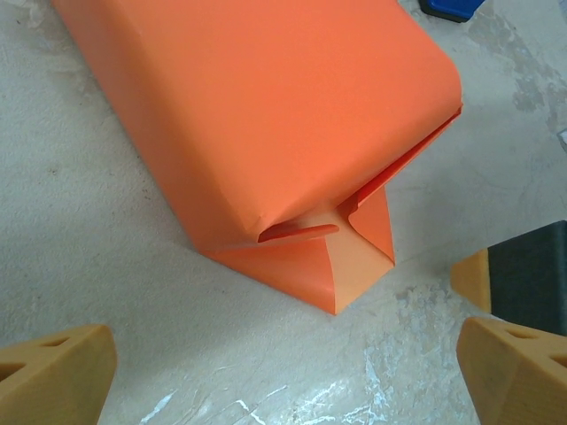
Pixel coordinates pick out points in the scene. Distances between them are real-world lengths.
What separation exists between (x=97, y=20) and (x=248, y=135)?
7.8 cm

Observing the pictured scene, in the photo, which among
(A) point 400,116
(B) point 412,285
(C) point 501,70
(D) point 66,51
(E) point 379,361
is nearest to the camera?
(A) point 400,116

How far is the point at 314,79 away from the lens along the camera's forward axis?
142 millimetres

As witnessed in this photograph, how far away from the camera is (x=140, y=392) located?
0.499 ft

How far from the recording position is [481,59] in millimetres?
346

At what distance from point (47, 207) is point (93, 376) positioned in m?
0.102

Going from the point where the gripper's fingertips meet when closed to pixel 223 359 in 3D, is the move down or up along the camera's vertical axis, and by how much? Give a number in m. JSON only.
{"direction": "down", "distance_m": 0.039}

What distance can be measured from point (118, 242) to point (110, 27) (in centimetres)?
9.3

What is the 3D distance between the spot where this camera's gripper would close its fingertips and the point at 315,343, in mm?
108

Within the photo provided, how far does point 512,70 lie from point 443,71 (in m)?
0.261

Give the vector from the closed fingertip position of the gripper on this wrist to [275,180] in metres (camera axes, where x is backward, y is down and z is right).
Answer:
(-0.030, -0.045, -0.003)

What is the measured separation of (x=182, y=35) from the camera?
0.125 metres

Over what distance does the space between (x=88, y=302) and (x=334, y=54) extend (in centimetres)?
15.5

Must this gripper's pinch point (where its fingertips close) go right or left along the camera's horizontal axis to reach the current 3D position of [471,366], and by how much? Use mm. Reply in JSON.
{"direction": "right", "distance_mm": 49}

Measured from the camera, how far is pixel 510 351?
73mm

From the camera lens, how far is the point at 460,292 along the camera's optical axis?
8.26 inches

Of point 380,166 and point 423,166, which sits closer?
point 380,166

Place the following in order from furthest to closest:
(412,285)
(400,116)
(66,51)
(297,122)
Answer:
(412,285) → (66,51) → (400,116) → (297,122)

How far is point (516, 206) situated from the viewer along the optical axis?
30.3cm

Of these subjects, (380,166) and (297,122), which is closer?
(297,122)

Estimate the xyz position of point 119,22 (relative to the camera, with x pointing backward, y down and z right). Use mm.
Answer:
(-124, -68, -58)

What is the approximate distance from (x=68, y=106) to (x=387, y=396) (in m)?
0.236

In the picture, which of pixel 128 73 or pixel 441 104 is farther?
pixel 441 104

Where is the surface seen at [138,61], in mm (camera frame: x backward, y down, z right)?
(-125, -54, -51)

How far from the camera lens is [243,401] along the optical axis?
0.168 metres

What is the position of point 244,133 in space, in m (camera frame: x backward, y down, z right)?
(-0.124, -0.028, -0.013)

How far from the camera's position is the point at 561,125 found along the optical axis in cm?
37.6
